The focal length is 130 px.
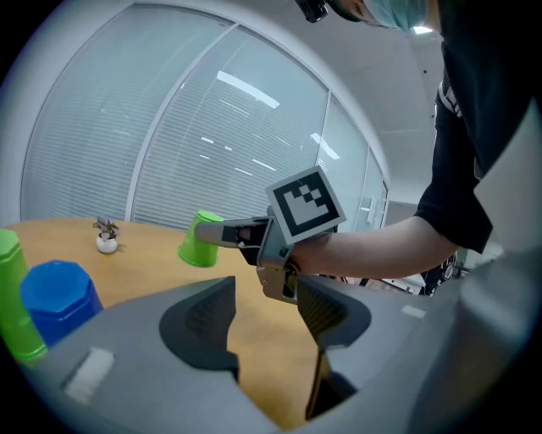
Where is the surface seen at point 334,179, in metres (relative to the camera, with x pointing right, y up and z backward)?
(0.650, 0.365, -1.177)

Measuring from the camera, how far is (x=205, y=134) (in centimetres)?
57.9

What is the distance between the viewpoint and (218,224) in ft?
0.499

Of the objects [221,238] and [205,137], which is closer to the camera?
[221,238]

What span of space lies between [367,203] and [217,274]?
7.688 feet

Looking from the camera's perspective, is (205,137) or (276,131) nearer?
(205,137)

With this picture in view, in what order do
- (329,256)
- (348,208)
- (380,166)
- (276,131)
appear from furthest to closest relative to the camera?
1. (380,166)
2. (348,208)
3. (276,131)
4. (329,256)

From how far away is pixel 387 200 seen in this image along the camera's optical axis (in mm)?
2733

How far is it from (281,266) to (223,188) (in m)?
0.654

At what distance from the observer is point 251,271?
43.5 centimetres

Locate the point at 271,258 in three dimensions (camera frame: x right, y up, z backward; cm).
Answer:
(0.2, -4.3, -12.6)

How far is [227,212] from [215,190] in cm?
14.2

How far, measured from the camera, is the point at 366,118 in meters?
1.521

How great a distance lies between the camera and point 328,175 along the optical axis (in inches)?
44.01

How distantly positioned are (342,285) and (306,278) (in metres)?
0.027

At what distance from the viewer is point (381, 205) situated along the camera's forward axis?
2391 millimetres

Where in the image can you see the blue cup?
[55, 292]

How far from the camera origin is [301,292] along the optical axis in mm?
90
